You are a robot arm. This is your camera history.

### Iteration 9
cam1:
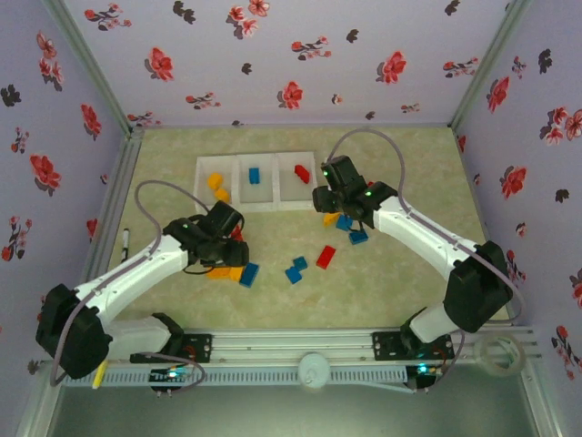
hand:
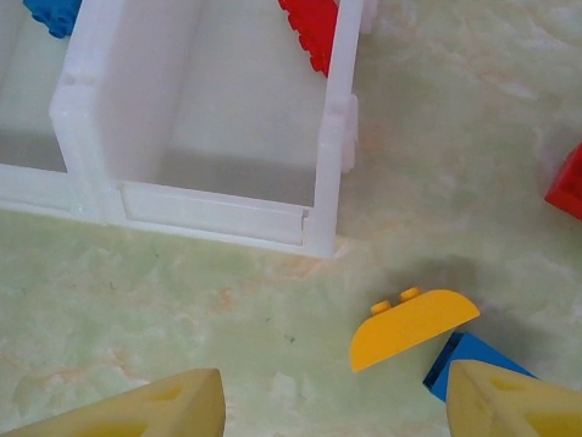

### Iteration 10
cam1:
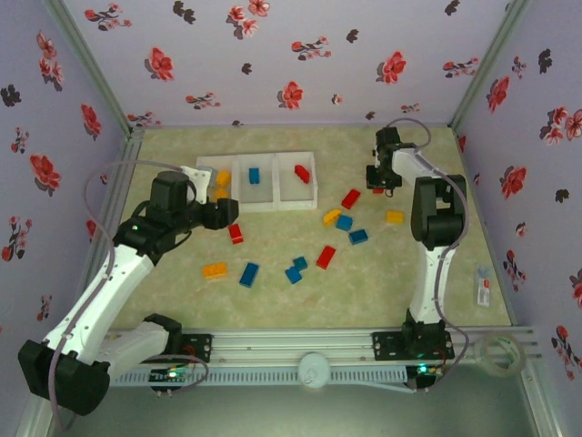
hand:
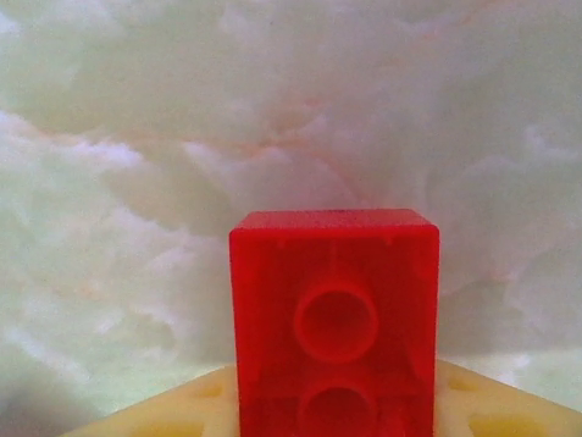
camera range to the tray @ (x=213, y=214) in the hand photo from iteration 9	233 mm.
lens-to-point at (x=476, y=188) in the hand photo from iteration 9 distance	255 mm.
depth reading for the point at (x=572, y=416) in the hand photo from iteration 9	68 mm.
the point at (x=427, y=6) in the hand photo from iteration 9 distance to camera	284 mm.
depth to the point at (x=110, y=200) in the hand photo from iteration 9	240 mm.
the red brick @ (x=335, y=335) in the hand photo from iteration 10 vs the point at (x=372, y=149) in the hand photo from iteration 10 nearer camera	The red brick @ (x=335, y=335) in the hand photo from iteration 10.
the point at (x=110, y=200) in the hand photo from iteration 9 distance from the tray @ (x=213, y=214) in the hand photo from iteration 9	52 mm.
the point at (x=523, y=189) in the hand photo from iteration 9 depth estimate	251 mm.
